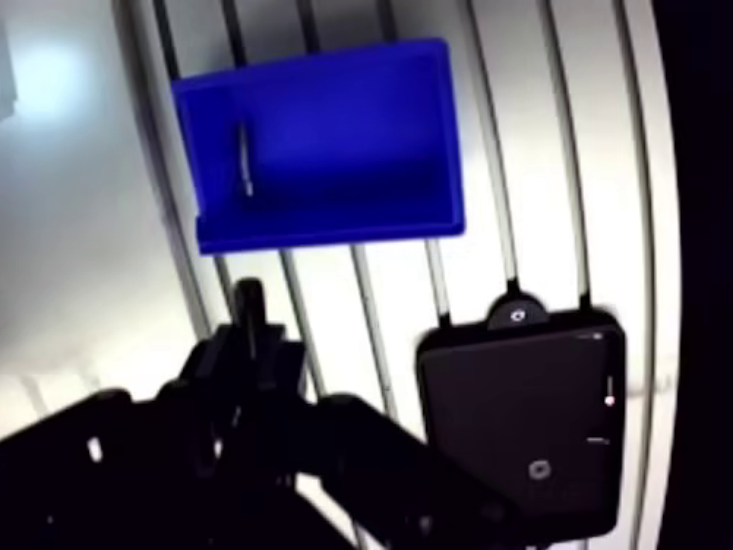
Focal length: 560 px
**Question:** What's the z-distance of the tray @ (527, 426) from the camera?
**Answer:** The tray @ (527, 426) sits about 40 cm away.

**Question:** Compare the depth of point (306, 63) and point (490, 325). Which is farther?
**Answer:** Point (490, 325).

**Question:** Of the two, point (467, 240) and point (373, 51), which one is farther back?
**Answer:** Point (467, 240) is further away.

**Question:** distance camera point (73, 75)
**Answer:** Somewhere near 35 cm.

**Question:** Are the camera and point (564, 46) separated by more than 70 cm? Answer yes or no.
**Answer:** no

**Question:** How far from point (467, 240) is the tray @ (527, 426)?
**Answer:** About 15 cm.

**Question:** From this vantage point, how far off is point (417, 250)?
**Answer:** It's about 37 cm away.

